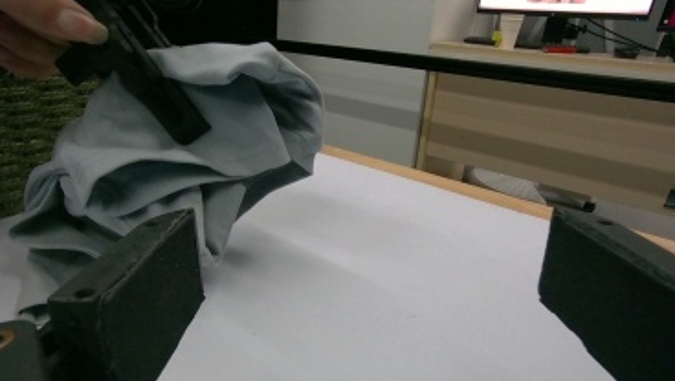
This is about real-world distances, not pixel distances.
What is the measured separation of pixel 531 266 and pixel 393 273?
4.39 inches

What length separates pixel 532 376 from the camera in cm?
20.5

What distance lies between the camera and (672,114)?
3.304ft

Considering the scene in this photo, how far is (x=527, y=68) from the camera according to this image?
938 mm

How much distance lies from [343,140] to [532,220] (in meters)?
1.257

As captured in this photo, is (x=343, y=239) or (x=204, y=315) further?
(x=343, y=239)

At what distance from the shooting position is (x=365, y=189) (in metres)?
0.434

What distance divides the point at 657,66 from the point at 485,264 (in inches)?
39.47

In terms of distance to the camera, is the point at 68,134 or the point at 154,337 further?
the point at 68,134

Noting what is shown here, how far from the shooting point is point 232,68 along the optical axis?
214 mm

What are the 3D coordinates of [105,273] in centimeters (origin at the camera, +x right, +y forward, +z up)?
(-3.8, 6.5, -1.4)

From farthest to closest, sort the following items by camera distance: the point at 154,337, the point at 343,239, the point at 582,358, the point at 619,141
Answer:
the point at 619,141
the point at 343,239
the point at 582,358
the point at 154,337

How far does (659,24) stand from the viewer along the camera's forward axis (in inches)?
48.88

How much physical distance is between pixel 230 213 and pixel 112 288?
0.183m

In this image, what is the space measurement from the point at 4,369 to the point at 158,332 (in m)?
0.024

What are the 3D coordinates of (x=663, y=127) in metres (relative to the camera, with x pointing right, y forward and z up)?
(0.839, 1.025, 0.163)

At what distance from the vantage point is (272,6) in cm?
142.6

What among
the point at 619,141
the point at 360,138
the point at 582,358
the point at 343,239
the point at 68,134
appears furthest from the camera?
the point at 360,138

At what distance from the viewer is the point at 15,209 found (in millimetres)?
342

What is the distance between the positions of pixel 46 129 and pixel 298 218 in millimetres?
233

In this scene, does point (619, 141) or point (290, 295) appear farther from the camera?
point (619, 141)

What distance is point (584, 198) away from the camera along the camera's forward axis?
169.1 centimetres

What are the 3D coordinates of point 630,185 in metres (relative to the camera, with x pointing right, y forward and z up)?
(0.816, 1.105, 0.012)
